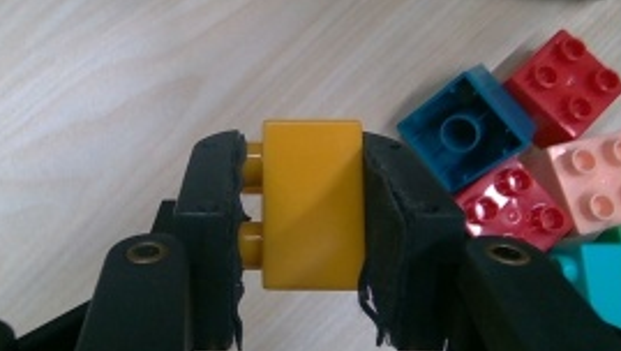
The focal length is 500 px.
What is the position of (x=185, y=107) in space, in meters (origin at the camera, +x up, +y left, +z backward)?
(0.026, 0.048, -0.186)

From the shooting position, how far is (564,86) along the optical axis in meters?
0.19

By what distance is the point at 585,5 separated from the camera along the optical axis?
0.23 m

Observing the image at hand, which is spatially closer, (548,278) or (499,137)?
(548,278)

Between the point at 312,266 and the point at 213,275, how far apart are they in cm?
2.2

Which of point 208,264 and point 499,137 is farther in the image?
point 499,137

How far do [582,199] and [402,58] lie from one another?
0.268ft

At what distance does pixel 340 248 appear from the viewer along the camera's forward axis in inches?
3.75

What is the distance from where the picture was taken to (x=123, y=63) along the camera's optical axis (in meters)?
0.18

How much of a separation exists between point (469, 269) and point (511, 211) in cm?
11.2

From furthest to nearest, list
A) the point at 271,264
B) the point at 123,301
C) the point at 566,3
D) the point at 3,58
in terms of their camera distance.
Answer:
1. the point at 566,3
2. the point at 3,58
3. the point at 271,264
4. the point at 123,301

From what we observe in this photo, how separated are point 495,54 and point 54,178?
0.591 feet

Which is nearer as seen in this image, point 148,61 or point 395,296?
point 395,296

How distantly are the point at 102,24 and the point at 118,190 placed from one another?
0.07 m

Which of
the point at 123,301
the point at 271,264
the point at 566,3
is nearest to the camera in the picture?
the point at 123,301

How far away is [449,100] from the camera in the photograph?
7.26 inches

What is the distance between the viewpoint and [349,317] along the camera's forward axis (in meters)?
0.18

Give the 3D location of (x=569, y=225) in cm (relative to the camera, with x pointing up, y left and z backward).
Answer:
(-1.7, -8.8, -18.3)

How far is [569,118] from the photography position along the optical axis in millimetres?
189

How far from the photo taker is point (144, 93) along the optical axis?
18.4 cm

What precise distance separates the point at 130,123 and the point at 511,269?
14.8cm

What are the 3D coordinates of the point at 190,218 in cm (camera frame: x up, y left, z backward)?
(-0.7, 1.9, -7.7)

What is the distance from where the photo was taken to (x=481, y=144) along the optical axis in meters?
0.18
